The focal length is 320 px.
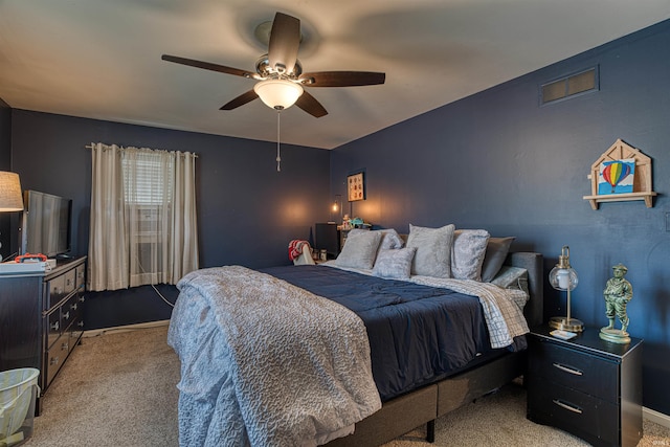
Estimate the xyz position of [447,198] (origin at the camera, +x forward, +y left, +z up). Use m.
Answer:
(3.45, -1.22, 0.27)

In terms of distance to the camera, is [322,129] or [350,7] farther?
[322,129]

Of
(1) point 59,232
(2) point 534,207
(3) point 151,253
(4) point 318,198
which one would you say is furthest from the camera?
(4) point 318,198

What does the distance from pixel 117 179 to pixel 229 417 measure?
3.66m

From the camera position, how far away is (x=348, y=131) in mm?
4387

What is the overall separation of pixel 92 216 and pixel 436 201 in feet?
12.9

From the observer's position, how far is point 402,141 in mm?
3984

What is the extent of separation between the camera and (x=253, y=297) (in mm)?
1805

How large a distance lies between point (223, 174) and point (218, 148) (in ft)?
1.22

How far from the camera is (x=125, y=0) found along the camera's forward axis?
180cm

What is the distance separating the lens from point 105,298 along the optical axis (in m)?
3.84

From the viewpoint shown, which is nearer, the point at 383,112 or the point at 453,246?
the point at 453,246

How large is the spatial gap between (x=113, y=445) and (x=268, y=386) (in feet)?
4.47

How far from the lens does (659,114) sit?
2.06 meters

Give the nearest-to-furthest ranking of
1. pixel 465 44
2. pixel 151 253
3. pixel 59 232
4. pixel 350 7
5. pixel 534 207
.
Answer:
pixel 350 7, pixel 465 44, pixel 534 207, pixel 59 232, pixel 151 253

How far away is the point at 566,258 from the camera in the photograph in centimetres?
215

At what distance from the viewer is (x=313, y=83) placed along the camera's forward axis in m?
2.14

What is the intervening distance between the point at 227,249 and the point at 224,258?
0.41 feet

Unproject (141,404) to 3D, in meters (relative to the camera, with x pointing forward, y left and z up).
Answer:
(2.27, 1.37, -1.29)

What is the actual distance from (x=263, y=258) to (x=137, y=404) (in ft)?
8.81

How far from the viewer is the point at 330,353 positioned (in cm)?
142

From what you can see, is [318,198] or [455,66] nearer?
[455,66]

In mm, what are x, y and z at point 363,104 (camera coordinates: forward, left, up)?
(3381, -305, 1266)
